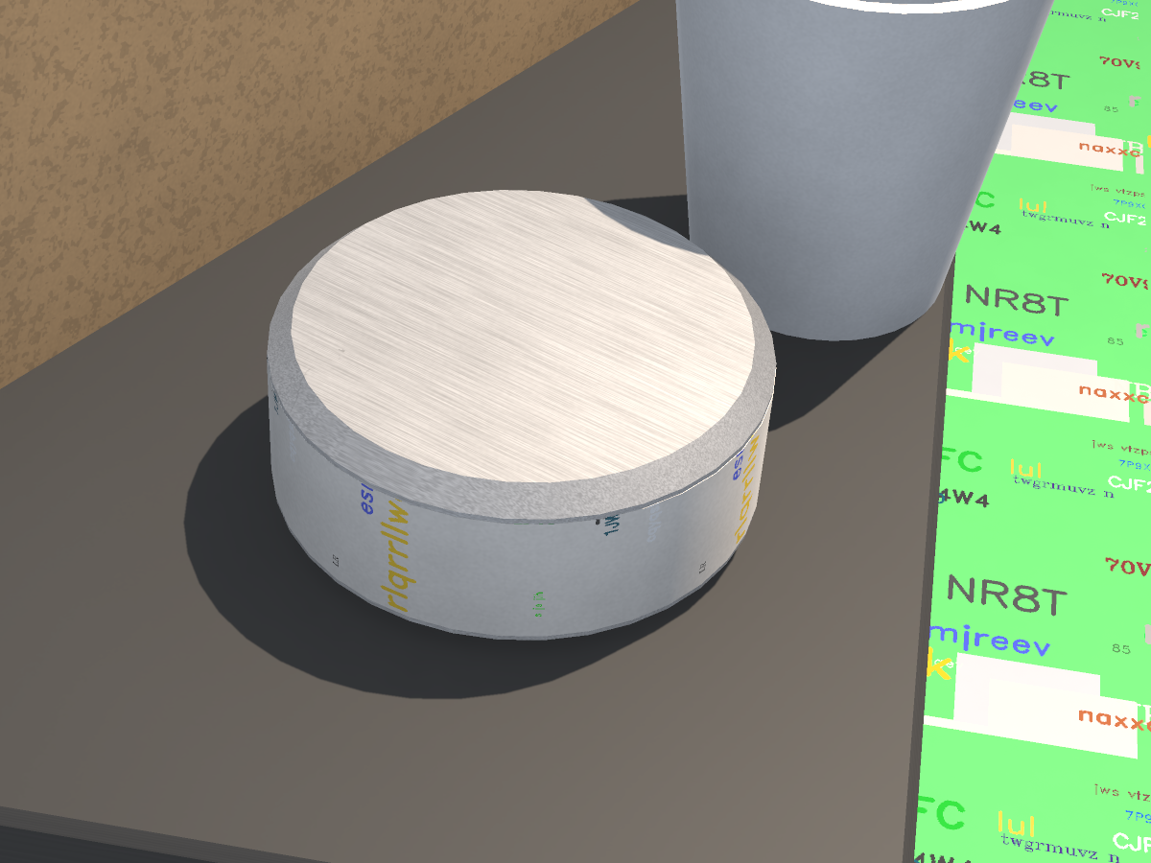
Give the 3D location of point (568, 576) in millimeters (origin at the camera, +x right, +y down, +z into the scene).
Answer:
(-1, 23, 361)

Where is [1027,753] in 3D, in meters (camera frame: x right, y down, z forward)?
(0.265, 0.188, 1.339)

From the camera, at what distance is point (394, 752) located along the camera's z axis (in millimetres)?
355

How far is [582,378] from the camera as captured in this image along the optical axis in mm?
371

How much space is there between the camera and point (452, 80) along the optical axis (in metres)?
0.482

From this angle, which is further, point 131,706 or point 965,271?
point 965,271

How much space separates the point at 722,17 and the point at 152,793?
162 mm

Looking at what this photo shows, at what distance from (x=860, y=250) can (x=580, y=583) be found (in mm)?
96

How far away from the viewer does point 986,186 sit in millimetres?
1770

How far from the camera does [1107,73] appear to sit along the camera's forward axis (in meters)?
1.903

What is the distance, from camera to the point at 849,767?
358mm

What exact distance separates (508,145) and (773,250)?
8.1 cm

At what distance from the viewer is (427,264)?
0.391 meters

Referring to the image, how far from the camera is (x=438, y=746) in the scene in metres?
0.357

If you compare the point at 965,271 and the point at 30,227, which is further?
the point at 965,271

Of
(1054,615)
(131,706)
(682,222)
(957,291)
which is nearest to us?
(131,706)

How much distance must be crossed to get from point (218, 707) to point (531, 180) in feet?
0.505
